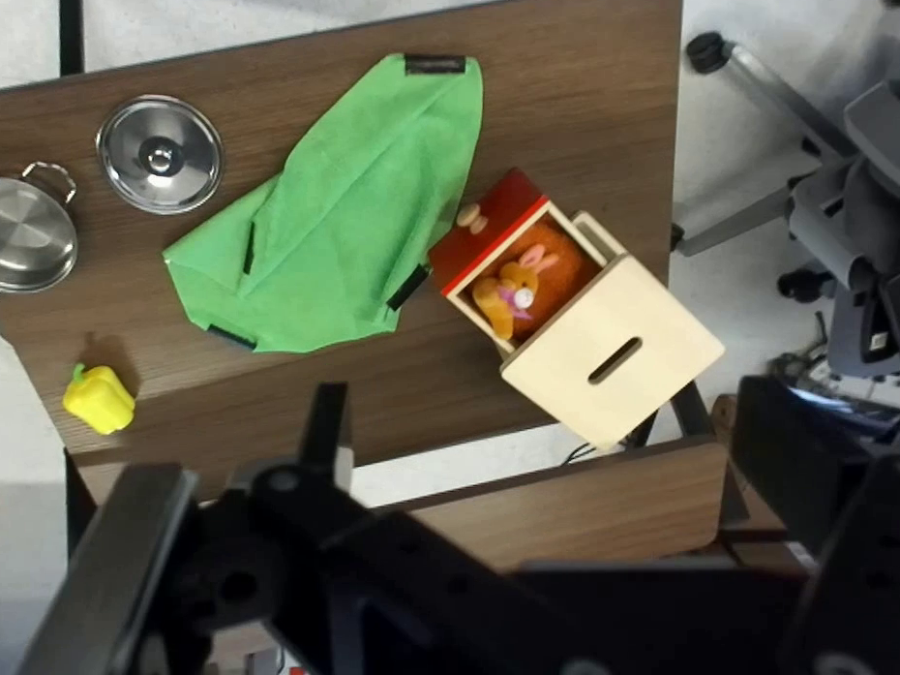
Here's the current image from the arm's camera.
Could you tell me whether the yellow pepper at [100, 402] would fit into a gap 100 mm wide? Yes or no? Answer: yes
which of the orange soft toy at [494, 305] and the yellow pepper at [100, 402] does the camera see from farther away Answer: the yellow pepper
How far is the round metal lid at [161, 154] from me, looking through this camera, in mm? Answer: 579 mm
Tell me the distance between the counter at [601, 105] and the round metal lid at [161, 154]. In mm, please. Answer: 371 mm
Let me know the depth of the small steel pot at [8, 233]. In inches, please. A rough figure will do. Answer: 23 in
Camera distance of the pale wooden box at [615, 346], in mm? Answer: 563 mm
